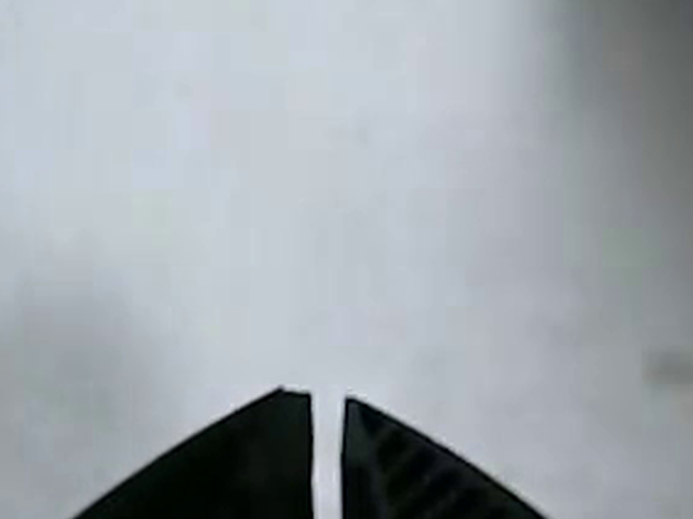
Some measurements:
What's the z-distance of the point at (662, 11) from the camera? 19.7 cm
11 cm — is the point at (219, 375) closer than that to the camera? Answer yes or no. no
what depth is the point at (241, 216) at 18.4 cm
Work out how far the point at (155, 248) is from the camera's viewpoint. 18.2 cm
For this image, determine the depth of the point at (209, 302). 17.9 cm
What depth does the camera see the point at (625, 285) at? 18.2 cm
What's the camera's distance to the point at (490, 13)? 19.6 cm
